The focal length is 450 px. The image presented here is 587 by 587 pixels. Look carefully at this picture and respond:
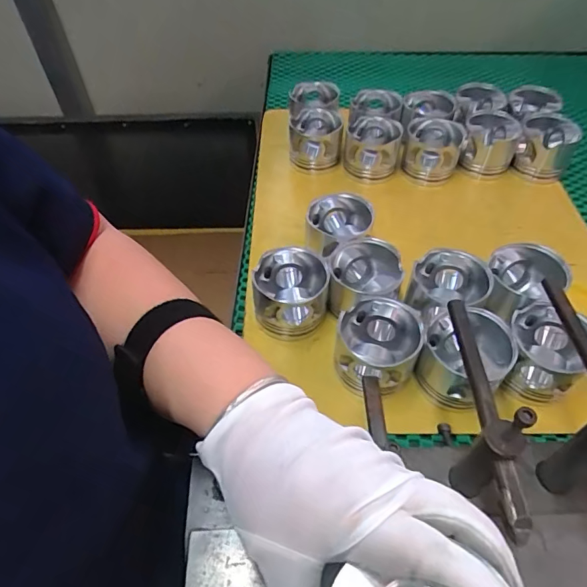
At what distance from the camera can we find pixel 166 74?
1.43m

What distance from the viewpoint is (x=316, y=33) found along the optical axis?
3.150 ft

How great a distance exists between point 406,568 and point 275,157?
0.69m

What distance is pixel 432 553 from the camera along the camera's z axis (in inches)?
7.34

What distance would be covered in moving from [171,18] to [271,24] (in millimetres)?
402

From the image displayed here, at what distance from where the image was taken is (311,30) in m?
0.97

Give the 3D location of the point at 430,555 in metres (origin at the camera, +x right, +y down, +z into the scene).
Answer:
(0.056, 0.108, 0.185)

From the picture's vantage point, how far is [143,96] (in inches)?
59.78

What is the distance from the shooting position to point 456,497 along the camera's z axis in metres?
0.21

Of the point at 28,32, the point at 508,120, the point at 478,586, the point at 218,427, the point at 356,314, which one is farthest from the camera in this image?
the point at 28,32

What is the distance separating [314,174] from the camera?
751 mm

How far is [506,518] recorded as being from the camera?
0.23 metres

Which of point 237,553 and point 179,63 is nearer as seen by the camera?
point 237,553

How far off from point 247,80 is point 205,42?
16.7 cm

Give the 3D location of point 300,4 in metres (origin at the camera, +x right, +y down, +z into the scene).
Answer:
(0.015, -0.617, 0.959)

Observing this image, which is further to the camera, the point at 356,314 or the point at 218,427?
the point at 356,314

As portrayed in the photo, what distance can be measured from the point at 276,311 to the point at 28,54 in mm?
1263

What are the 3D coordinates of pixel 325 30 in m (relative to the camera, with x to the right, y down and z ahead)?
(0.066, -0.542, 0.924)

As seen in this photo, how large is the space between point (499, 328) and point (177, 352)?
0.35 m

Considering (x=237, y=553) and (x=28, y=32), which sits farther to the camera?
(x=28, y=32)

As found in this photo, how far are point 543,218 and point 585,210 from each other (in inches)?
3.31

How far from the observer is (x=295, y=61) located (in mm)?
1022

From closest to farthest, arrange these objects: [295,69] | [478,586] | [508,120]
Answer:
[478,586] → [508,120] → [295,69]
